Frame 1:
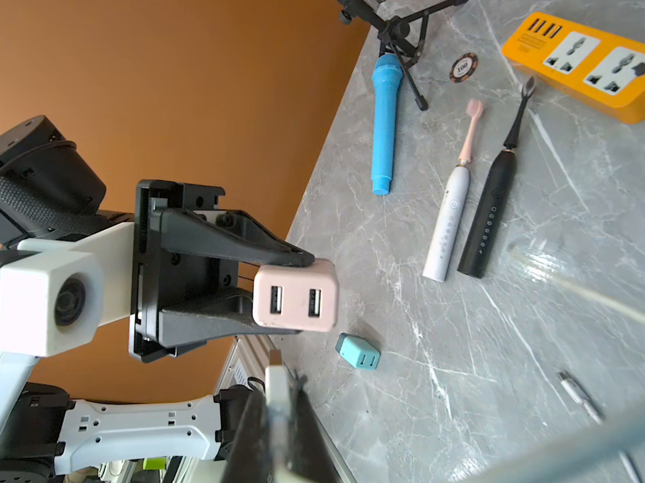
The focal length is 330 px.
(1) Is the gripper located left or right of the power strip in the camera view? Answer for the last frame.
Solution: left
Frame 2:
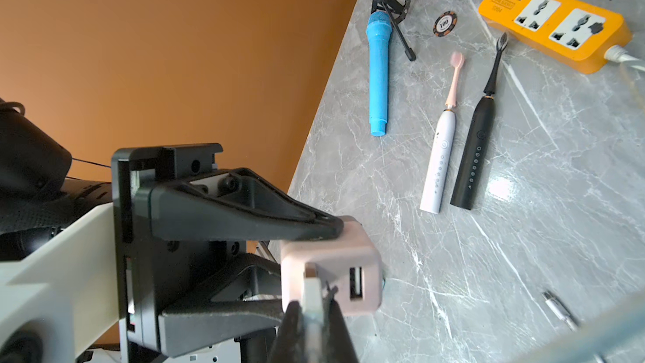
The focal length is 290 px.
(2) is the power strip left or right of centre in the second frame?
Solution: right
